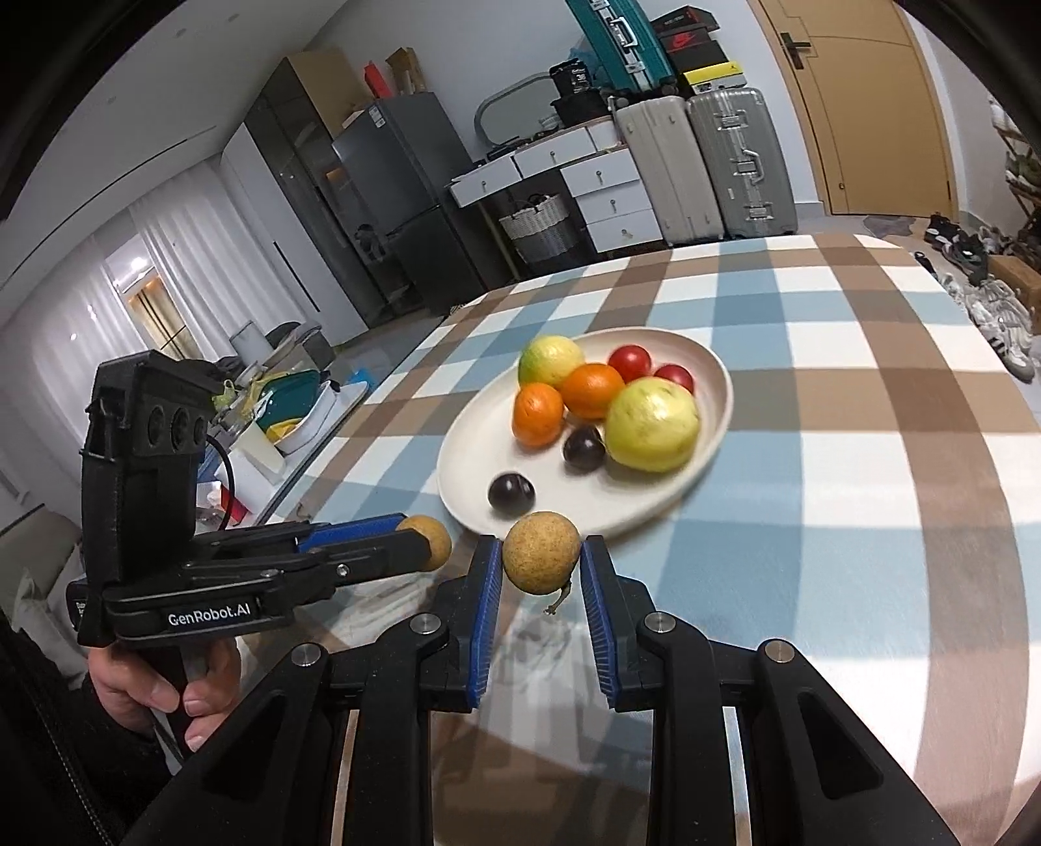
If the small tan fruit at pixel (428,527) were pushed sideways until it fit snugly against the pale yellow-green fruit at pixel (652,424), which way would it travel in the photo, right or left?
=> Right.
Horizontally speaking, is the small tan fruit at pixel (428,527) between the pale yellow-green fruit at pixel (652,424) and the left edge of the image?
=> Yes.
